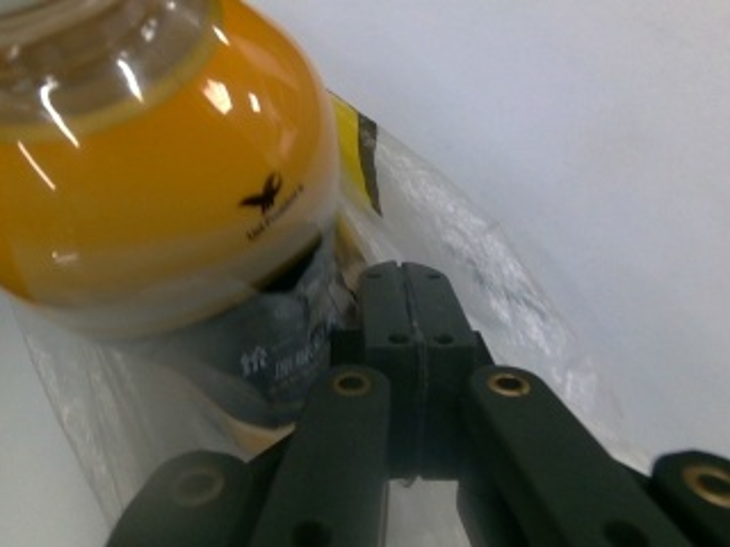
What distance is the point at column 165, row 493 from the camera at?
~5.4 cm

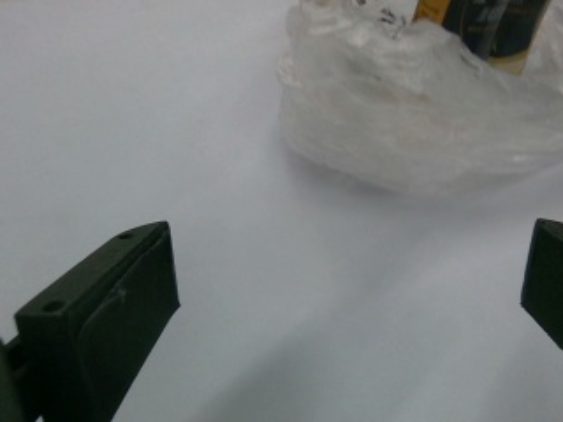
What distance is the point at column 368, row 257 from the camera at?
~17.9 cm

